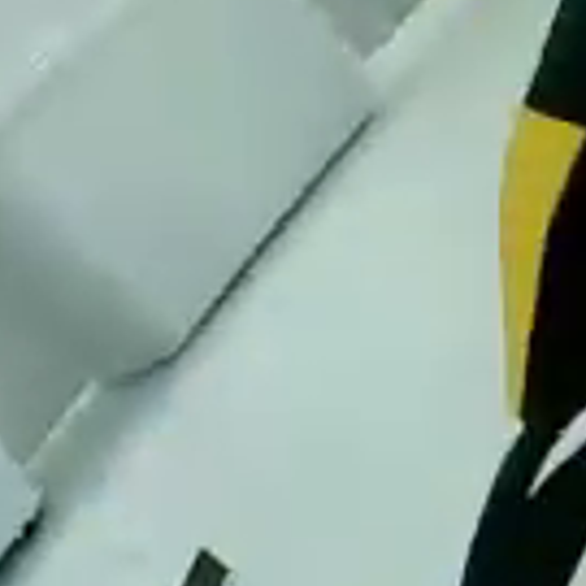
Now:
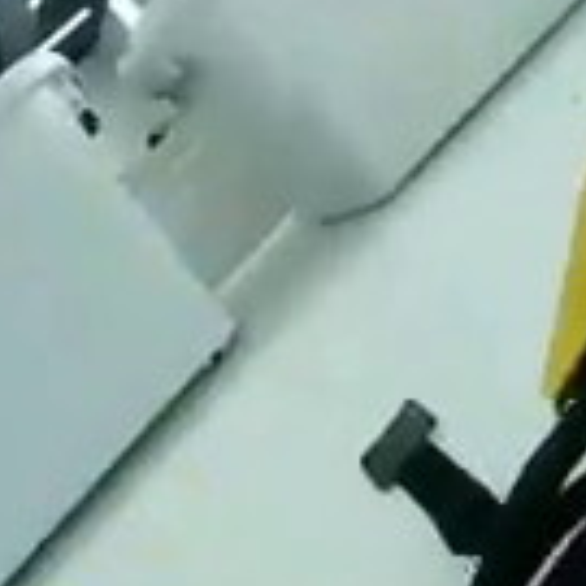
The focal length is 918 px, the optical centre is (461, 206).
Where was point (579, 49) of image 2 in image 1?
[360, 181]
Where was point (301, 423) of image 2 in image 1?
[113, 584]
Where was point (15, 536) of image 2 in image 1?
out of view
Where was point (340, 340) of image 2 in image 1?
[142, 498]
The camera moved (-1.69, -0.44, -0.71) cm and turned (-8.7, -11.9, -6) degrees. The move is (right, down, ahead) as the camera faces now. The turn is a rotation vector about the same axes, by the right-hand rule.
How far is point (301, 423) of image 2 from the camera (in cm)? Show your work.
In image 1: (113, 584)
Lens distortion: too large to triangulate
Depth by eye ≈ 45.4 cm
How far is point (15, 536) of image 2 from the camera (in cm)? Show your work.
In image 1: out of view, so can't triangulate
Depth by eye ≈ 60.0 cm
